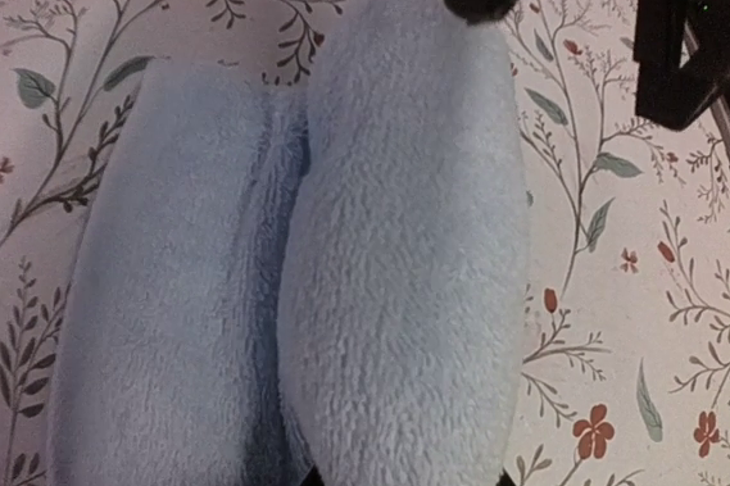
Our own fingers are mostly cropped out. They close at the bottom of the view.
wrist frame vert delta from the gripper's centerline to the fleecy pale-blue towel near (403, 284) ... Up: 51 millimetres.
